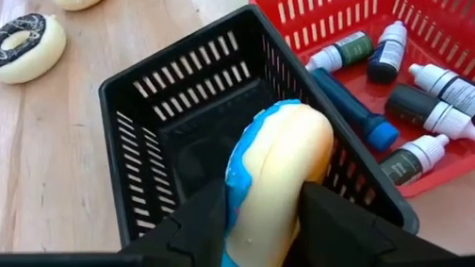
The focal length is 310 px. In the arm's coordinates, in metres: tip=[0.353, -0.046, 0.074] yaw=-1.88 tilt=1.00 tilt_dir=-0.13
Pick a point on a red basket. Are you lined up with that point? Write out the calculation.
Red basket: pixel (461, 8)
Spot straight below the gripper: (260, 190)
Error right in the picture: about 0.118 m
Error up in the picture: about 0.114 m
Picture right, in the arm's axes = (cos(yaw), sin(yaw)) = (cos(-1.88), sin(-1.88)) = (-0.304, -0.953)
Picture up, in the arm's axes = (-sin(yaw), cos(yaw)) = (0.953, -0.304)
Move = error right * picture right + error up * picture up = 0.118 * (-0.304, -0.953) + 0.114 * (0.953, -0.304) = (0.073, -0.147) m
Goal = tip + move = (0.353, -0.046) + (0.073, -0.147) = (0.426, -0.193) m
Length of the move = sqrt(0.073^2 + (-0.147)^2) = 0.164 m
Lined up (within 0.02 m)? 0.164 >= 0.02, so no
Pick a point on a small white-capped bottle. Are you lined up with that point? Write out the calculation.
Small white-capped bottle: pixel (384, 62)
Spot straight below the gripper: (260, 190)
Error right in the picture: about 0.076 m
Error up in the picture: about 0.103 m
Picture right, in the arm's axes = (cos(yaw), sin(yaw)) = (cos(-1.88), sin(-1.88)) = (-0.304, -0.953)
Picture up, in the arm's axes = (-sin(yaw), cos(yaw)) = (0.953, -0.304)
Move = error right * picture right + error up * picture up = 0.076 * (-0.304, -0.953) + 0.103 * (0.953, -0.304) = (0.075, -0.104) m
Goal = tip + move = (0.353, -0.046) + (0.075, -0.104) = (0.428, -0.150) m
Length of the move = sqrt(0.075^2 + (-0.104)^2) = 0.128 m
Lined up (within 0.02 m)? 0.128 >= 0.02, so no
